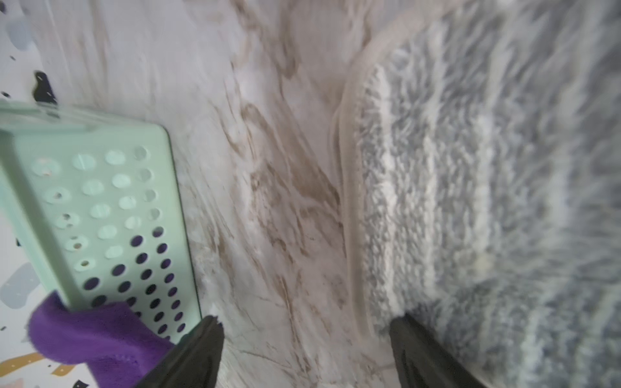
Operator: Sideways adjustment for the grey dishcloth @ (x=479, y=134) in centimetres? Positive means right.
Robot: 5.2
Operator: In order to align with the purple cloth @ (x=102, y=337), should the arm translate left or right?
Robot: left
Operator: Tell me if the mint green basket @ (x=89, y=193) is further right than the fingers. True or false?
Robot: false
